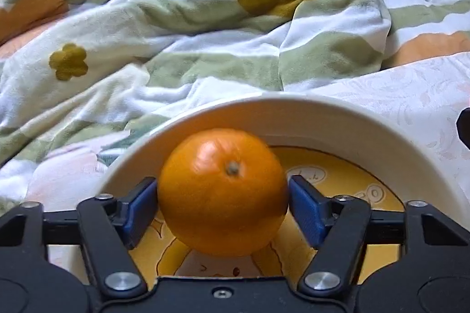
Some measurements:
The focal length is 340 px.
11 centimetres wide hole, the orange pass or not
1) No 2) Yes

2

For the cream bowl and the orange, whose distance to the camera is larger?
1) the orange 2) the cream bowl

2

